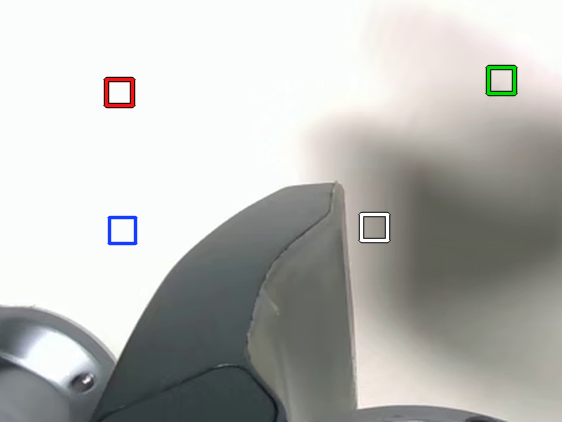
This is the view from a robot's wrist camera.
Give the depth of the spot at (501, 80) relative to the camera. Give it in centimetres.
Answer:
21.2
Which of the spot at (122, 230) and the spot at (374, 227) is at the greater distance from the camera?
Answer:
spot at (122, 230)
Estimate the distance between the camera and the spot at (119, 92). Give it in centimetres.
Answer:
26.0
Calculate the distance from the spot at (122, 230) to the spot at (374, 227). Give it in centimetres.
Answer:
13.0
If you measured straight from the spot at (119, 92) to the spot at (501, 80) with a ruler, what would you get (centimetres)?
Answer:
16.6
